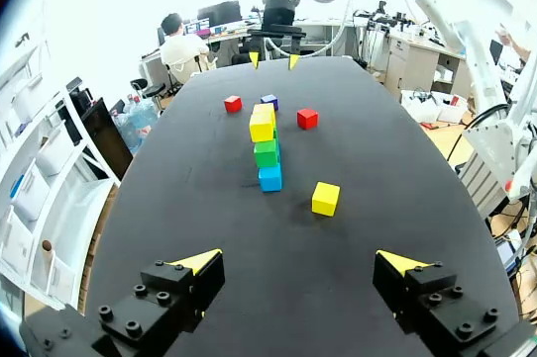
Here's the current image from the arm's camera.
Considering only the red cube at <306, 116> and the yellow cube at <326, 193>, is the yellow cube at <326, 193> in the background or the foreground? -> The foreground.
A rangefinder aimed at the red cube at <306, 116> accidentally measured the yellow cube at <326, 193> instead. Is the resulting reading for the red cube at <306, 116> too high or too low? -> Too low.
